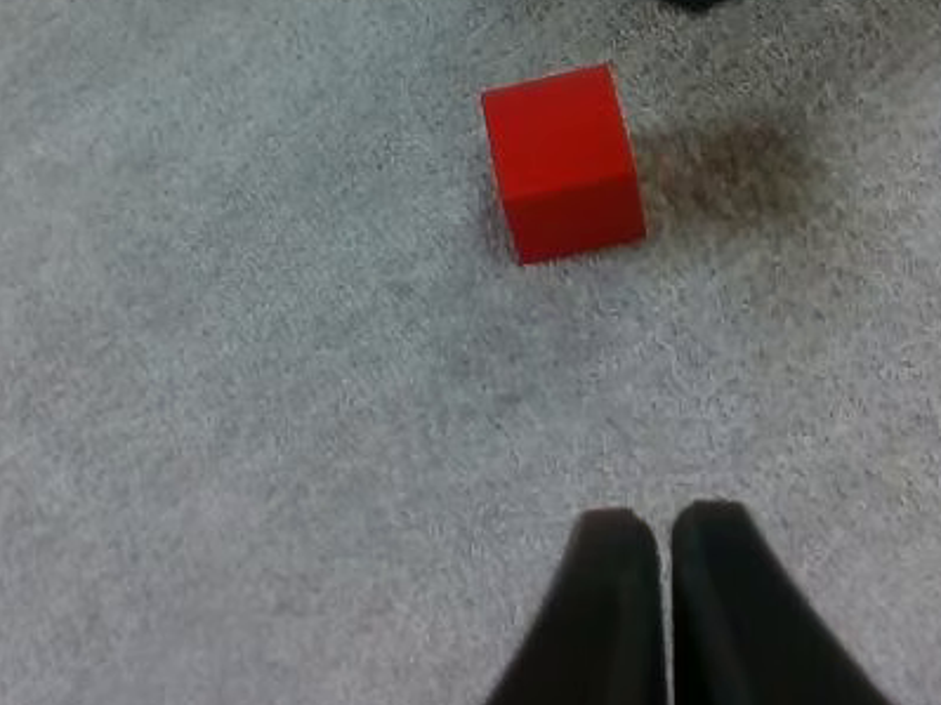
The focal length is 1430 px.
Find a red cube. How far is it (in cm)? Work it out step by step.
Pixel: (557, 140)
Endpoints: (544, 77), (582, 250)
Span in pixels = √((582 − 544)² + (250 − 77)²) = 177 px
True span ≈ 5.1 cm
Depth = focal length × true span ÷ span in pixels = 1430 × 5.1 ÷ 177 = 41.2 cm
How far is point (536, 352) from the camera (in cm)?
40.7
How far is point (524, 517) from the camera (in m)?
0.381
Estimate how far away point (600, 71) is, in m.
0.408
